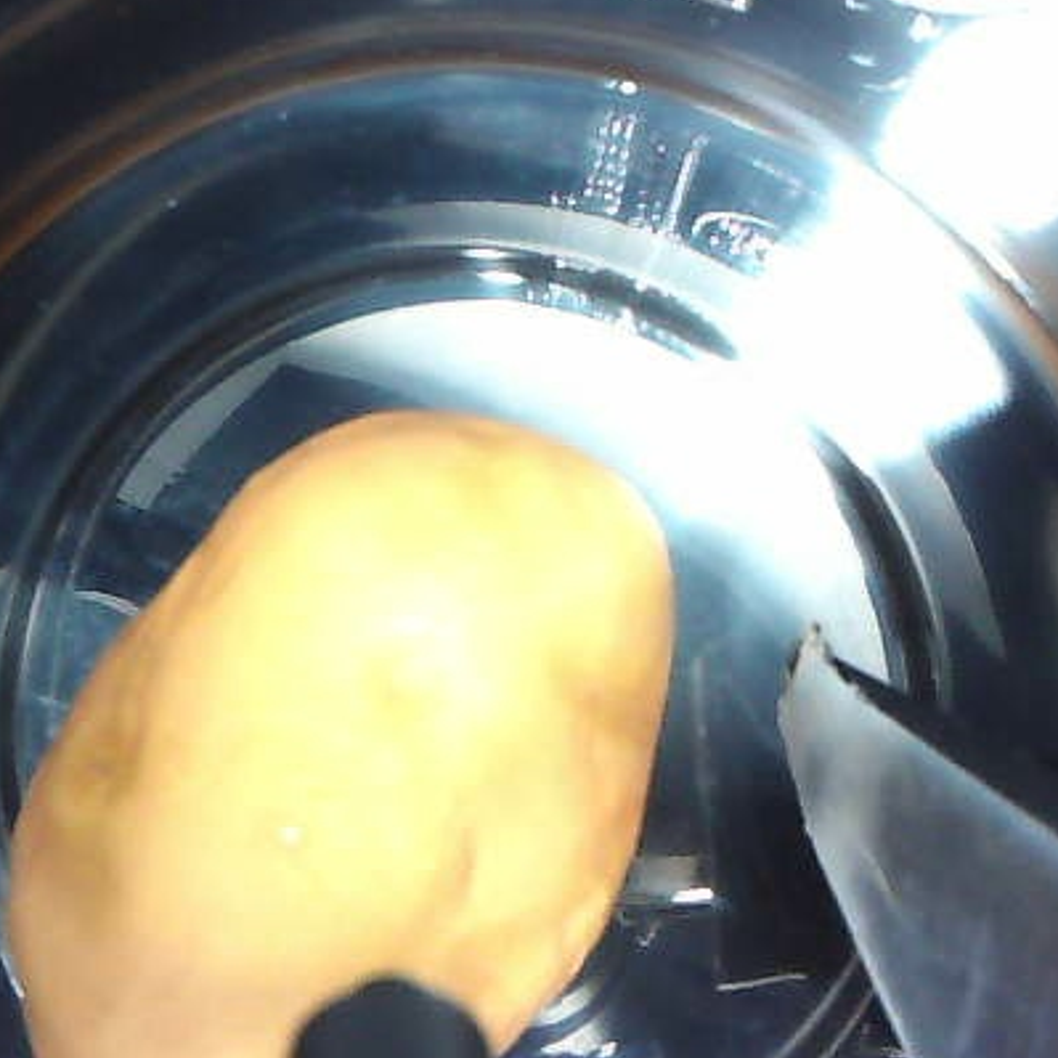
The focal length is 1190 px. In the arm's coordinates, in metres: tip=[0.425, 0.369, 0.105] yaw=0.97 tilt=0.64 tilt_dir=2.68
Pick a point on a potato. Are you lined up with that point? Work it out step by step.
Potato: pixel (351, 738)
Spot straight below the gripper: (370, 672)
Gap right in the image ≈ 0.001 m
Gap up in the image ≈ -0.007 m
Image right, in the arm's axes = (cos(yaw), sin(yaw)) = (cos(0.97), sin(0.97)) = (0.565, 0.825)
Image up, in the arm's axes = (-sin(yaw), cos(yaw)) = (-0.825, 0.565)
Move = gap right × image right + gap up × image up = 0.001 × (0.565, 0.825) + (-0.007) × (-0.825, 0.565) = (0.006, -0.003) m
Goal = tip + move = (0.425, 0.369) + (0.006, -0.003) = (0.431, 0.366) m
Distance to move = √(0.006² + (-0.003)²) = 0.007 m
Lined up (within 0.02 m)? 0.007 < 0.02, so yes
